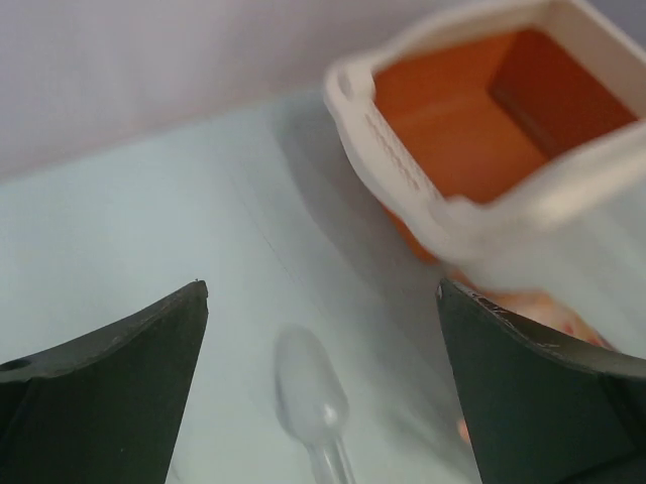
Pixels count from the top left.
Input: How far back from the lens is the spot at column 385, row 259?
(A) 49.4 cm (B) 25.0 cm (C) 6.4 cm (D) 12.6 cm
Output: (A)
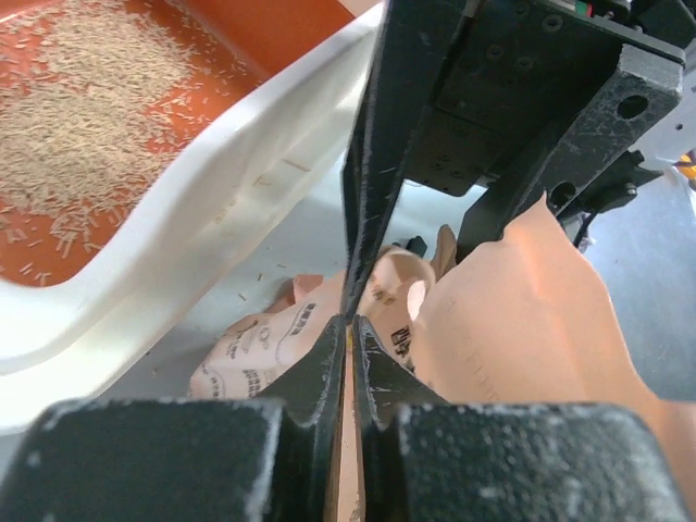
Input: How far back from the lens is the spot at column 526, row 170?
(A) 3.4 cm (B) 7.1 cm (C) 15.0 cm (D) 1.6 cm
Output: (C)
